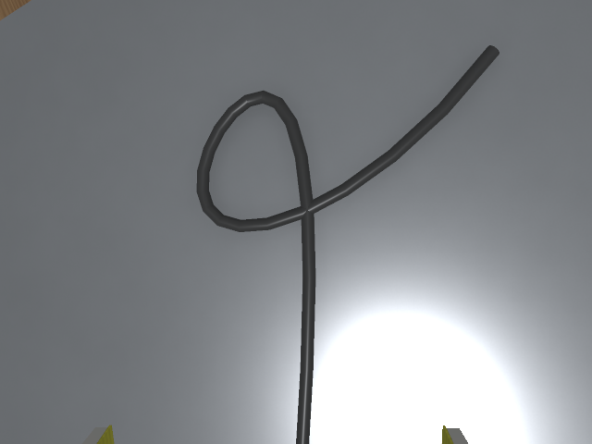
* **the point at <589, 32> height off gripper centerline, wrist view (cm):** 13 up
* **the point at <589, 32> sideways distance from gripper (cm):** 14 right
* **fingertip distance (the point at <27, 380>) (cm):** 20
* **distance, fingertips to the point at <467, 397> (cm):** 13
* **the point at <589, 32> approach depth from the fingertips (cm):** 12
